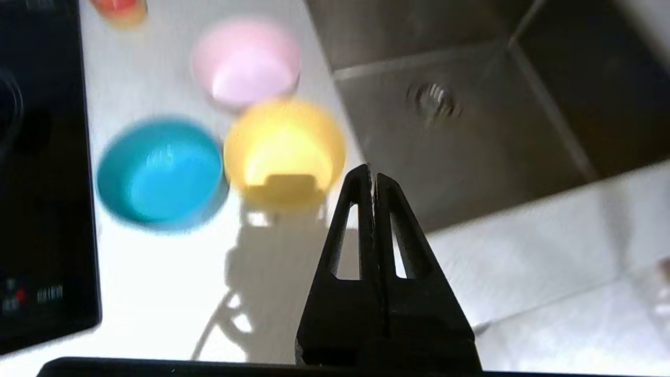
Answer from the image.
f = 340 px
Input: What's the range from the camera to the point at (609,37)?
Output: 576 millimeters.
Input: Would you say the yellow bowl at (285,149) or the point at (472,102) is farther from the camera?
Output: The point at (472,102).
Input: The point at (467,281) vs the point at (438,73): is the first one farther from the camera?
Output: No.
Input: Give the depth of the point at (405,34) relative to the camera.
Output: 666 millimeters.
Input: Assess if the point at (143,352) is at a larger distance from the camera than the point at (434,88).
Output: No.
Input: how far the point at (467,281) from the yellow bowl at (285,149)
Output: 244 millimeters.
